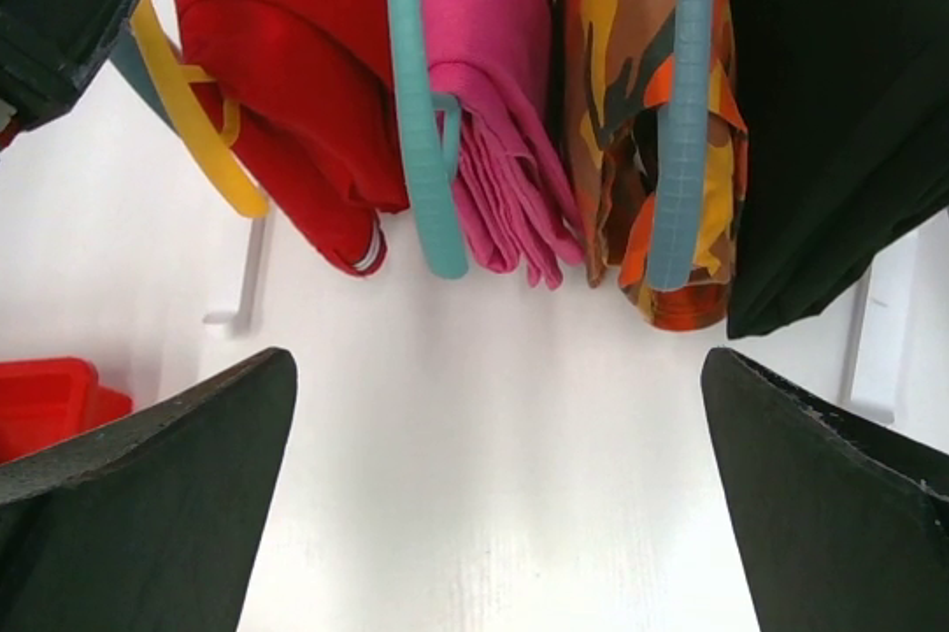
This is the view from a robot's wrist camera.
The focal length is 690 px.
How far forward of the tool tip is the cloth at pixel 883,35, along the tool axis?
0.150 metres.

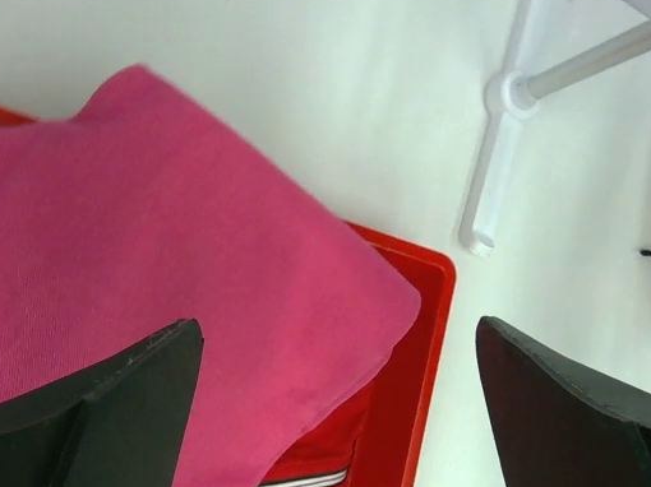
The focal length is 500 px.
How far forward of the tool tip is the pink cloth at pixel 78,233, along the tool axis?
0.103 metres.

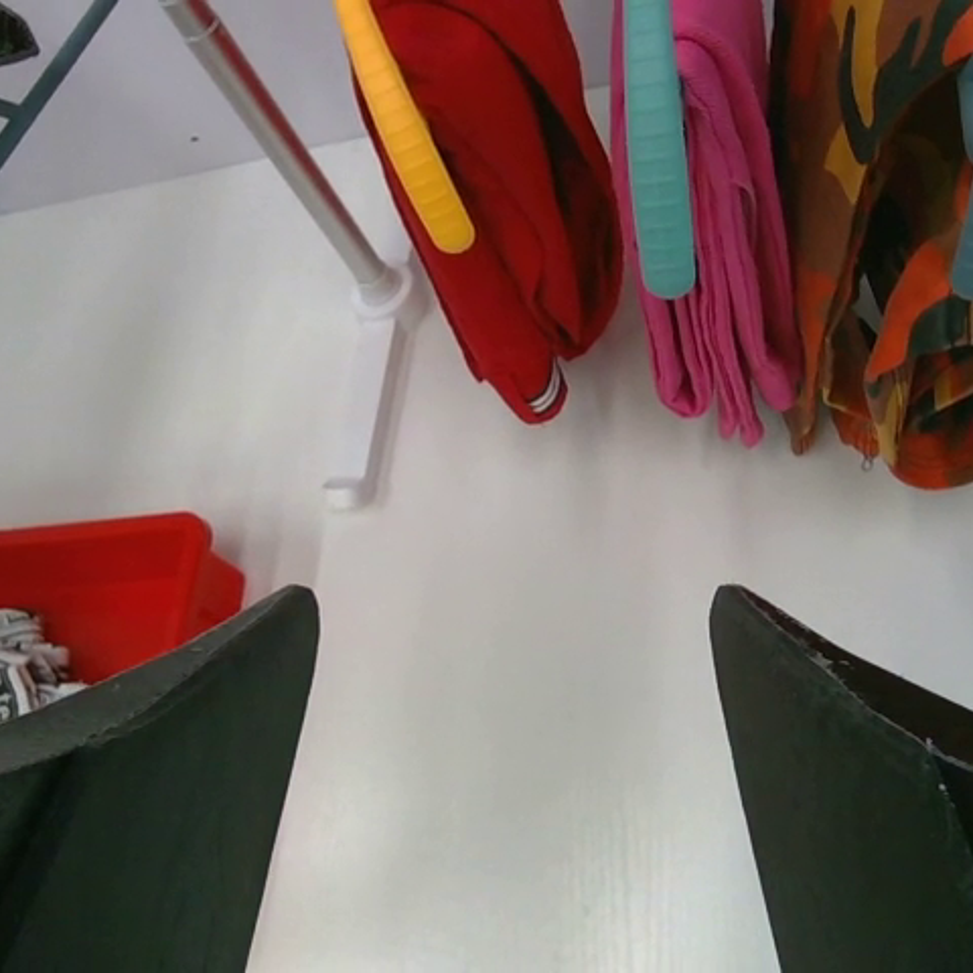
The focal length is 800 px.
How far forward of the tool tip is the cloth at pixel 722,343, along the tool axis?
0.219 metres.

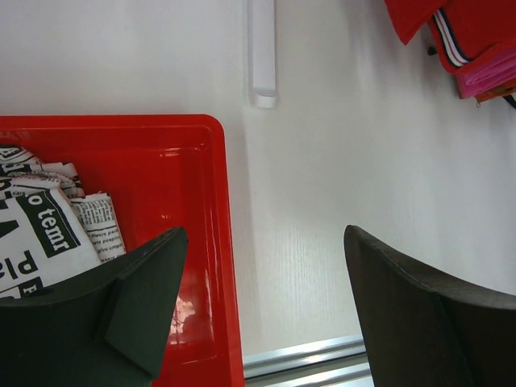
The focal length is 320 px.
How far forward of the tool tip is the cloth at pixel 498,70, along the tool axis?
0.258 metres.

